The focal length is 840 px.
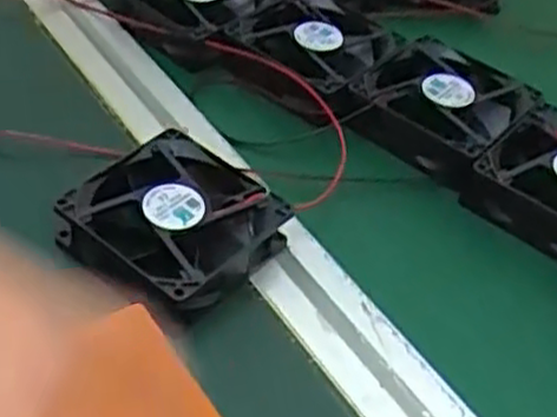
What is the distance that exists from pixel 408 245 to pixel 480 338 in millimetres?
57

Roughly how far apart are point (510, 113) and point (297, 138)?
0.378 feet

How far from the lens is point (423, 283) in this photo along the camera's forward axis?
431 mm

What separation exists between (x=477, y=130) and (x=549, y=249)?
0.077 metres

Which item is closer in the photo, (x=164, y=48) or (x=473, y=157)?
(x=473, y=157)

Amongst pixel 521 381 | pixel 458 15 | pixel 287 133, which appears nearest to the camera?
pixel 521 381

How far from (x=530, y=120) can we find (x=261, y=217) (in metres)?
0.172

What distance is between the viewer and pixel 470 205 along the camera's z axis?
0.446 m

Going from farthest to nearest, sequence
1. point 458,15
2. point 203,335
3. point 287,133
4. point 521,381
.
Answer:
point 458,15, point 287,133, point 521,381, point 203,335

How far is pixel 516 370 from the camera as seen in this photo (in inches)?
16.59

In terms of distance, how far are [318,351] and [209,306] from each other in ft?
0.166

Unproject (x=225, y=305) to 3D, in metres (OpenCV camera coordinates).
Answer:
(-0.023, 0.043, 0.368)

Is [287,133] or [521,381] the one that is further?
[287,133]

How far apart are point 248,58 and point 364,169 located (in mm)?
102

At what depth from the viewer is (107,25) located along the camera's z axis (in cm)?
51.8

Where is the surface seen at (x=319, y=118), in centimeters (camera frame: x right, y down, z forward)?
(2.2, -5.0, 47.0)

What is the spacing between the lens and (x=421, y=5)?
565mm

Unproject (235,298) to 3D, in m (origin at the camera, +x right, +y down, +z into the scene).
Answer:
(-0.019, 0.040, 0.371)

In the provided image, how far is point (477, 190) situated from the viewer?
1.433 feet

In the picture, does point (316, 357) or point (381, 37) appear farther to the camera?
point (381, 37)

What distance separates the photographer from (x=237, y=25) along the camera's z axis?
0.501m

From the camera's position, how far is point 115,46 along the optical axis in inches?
20.21

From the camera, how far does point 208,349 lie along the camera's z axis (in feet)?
1.160
